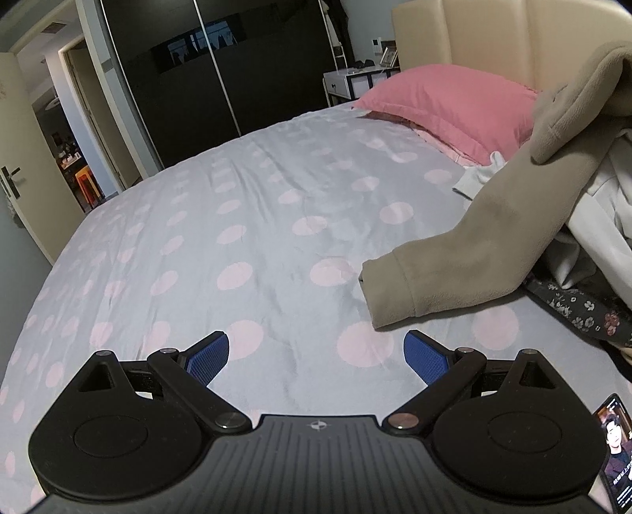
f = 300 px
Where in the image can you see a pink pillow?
x=446, y=103
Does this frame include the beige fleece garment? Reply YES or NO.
YES.
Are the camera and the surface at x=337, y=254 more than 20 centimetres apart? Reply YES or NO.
YES.
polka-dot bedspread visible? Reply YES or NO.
YES.
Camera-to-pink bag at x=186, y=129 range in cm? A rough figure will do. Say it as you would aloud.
Not in this picture.
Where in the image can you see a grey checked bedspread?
Not in this picture.
